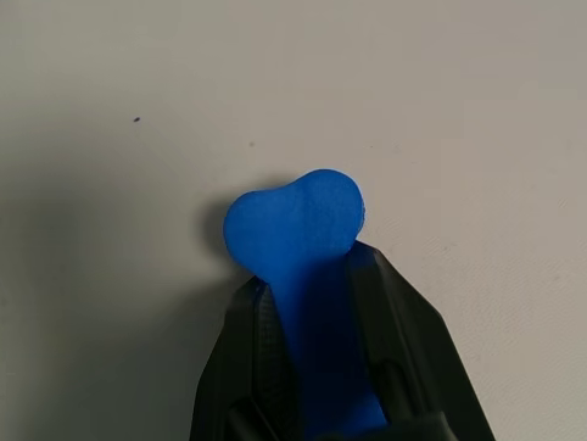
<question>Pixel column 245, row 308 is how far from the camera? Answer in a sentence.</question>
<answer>The estimated depth of pixel column 245, row 308 from the camera is 4.3 inches.</answer>
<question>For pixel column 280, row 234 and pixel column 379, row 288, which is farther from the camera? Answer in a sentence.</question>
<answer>For pixel column 280, row 234 versus pixel column 379, row 288, the deeper object is pixel column 280, row 234.</answer>
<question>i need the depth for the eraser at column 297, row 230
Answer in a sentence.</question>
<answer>The distance from the camera to the eraser at column 297, row 230 is 4.6 inches.</answer>
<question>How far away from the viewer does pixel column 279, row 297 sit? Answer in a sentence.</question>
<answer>The distance between the lens and pixel column 279, row 297 is 4.6 inches.</answer>
